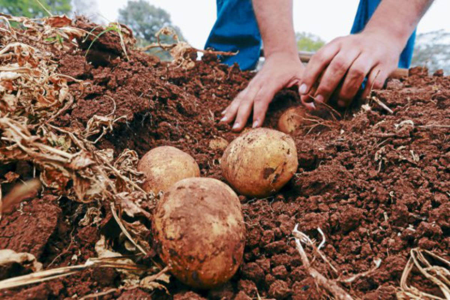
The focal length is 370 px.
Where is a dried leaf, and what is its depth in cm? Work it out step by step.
Position in the image: (58, 21)
Opposite edges: (44, 21), (71, 21)
Size in the image = 71 - 44 = 27 px
Actual size ≈ 3.7 cm
Distance = focal length × actual size / size in the image = 370 × 3.7 / 27 = 50.7 cm
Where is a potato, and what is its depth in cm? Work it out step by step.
Position in the image: (200, 231)
Opposite edges: (192, 178), (208, 288)
Size in the image = √((208 - 192)² + (288 - 178)²) = 111 px
Actual size ≈ 9.7 cm
Distance = focal length × actual size / size in the image = 370 × 9.7 / 111 = 32.3 cm
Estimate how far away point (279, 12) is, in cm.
68.0
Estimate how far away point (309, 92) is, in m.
0.539
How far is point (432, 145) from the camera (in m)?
0.406
